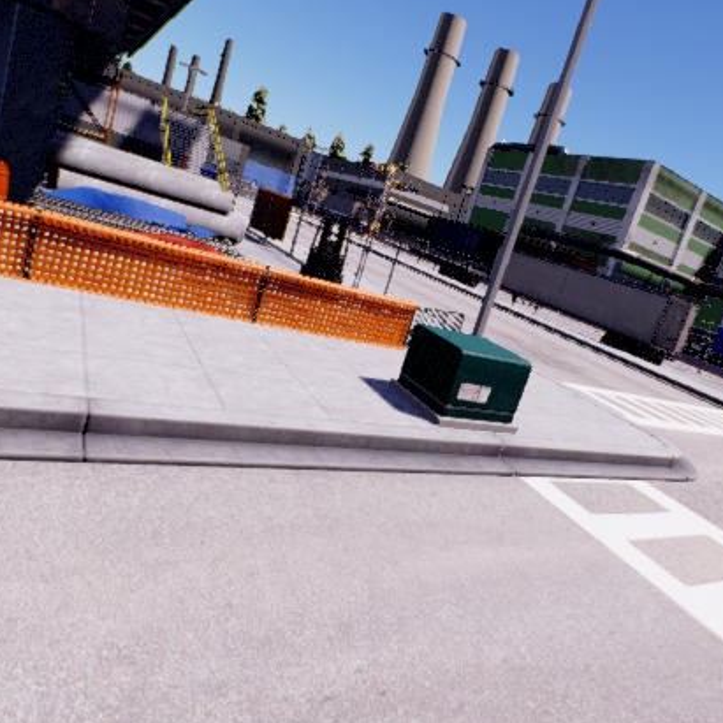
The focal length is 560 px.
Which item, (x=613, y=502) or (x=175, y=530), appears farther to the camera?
(x=613, y=502)

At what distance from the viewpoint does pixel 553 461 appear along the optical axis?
8206 millimetres

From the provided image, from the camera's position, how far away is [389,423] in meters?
7.25

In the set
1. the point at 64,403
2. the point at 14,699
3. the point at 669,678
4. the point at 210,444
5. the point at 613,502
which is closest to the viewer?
the point at 14,699

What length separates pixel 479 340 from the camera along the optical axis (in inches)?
341

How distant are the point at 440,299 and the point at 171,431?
22561 millimetres

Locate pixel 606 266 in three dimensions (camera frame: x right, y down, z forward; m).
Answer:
(22.69, -8.81, 49.10)

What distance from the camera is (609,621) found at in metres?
4.71

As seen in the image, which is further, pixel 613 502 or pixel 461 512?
pixel 613 502

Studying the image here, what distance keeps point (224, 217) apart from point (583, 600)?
18.8m

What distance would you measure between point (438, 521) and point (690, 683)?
251 cm

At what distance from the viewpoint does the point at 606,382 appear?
58.2 ft

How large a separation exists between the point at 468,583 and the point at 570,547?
1729mm

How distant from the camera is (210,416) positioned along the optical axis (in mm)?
5914

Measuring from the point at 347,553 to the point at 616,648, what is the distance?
2.32 metres

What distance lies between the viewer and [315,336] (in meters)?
10.7

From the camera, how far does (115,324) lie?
7.99m

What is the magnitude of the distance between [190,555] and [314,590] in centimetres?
91

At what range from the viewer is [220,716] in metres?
3.07

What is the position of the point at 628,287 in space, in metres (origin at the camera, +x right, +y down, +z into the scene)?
(14.81, -4.10, 29.18)

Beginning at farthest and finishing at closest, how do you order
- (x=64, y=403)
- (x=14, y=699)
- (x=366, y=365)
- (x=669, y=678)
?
(x=366, y=365) → (x=64, y=403) → (x=669, y=678) → (x=14, y=699)

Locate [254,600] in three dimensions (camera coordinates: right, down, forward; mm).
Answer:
(-685, 1598, 3950)

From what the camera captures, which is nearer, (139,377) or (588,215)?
(139,377)
